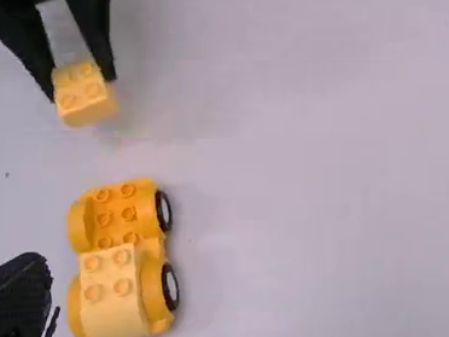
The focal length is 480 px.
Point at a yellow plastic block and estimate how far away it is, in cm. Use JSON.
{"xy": [86, 99], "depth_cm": 29.2}
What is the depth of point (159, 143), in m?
0.348
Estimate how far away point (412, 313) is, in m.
0.279
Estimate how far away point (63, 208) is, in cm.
32.8
